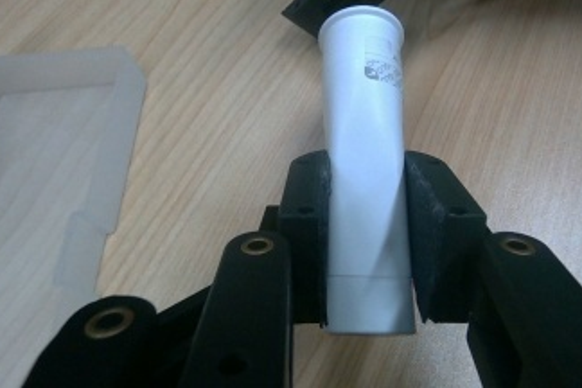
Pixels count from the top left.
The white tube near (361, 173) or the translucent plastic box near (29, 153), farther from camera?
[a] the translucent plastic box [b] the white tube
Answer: a
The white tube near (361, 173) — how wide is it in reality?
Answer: 1.7 cm.
